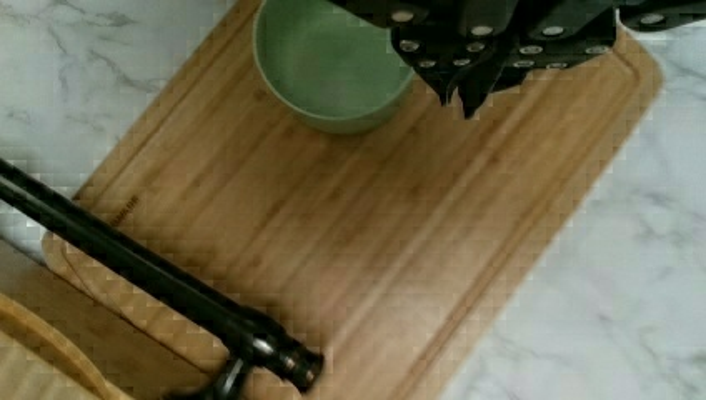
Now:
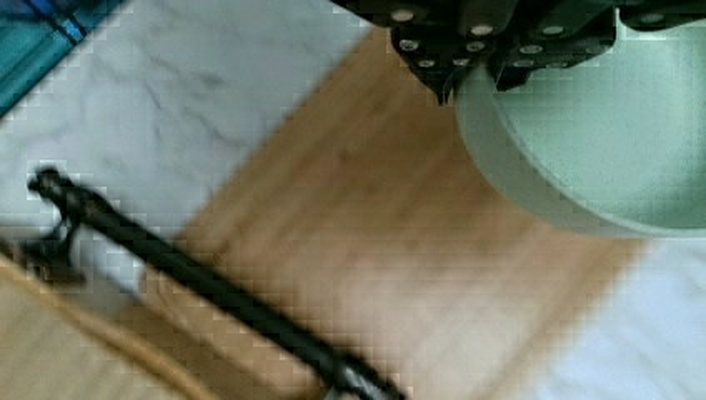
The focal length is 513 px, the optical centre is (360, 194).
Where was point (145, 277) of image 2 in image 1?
[51, 237]
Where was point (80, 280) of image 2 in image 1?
out of view
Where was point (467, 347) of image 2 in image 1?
[395, 301]
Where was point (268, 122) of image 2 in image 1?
[181, 64]
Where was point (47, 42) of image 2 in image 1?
out of view
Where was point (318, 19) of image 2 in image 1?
out of view
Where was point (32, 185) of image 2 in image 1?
out of view
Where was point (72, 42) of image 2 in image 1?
out of view
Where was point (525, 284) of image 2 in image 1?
[458, 231]
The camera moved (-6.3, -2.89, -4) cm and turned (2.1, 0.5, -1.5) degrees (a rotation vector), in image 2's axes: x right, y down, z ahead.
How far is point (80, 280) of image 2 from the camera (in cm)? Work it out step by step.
Same point in image 1: out of view, so can't triangulate
Depth by eye ≈ 37.2 cm
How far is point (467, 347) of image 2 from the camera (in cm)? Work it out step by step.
Same point in image 1: (395, 301)
Lens distortion: small
Without the rotation = (395, 301) rotated by (-2.1, -0.5, 1.5) degrees = (388, 322)
Shift in x = 388 - 467 = -79 px
Pixels from centre = 388 - 360 = 28 px
Depth = (focal length × move right - pixels from centre × move ahead) / shift = (513 × (-6.3) - 28 × (-4)) / (-79) = (-3231.9 - (-112)) / (-79) = -3119.9 / (-79) = 39.5 cm
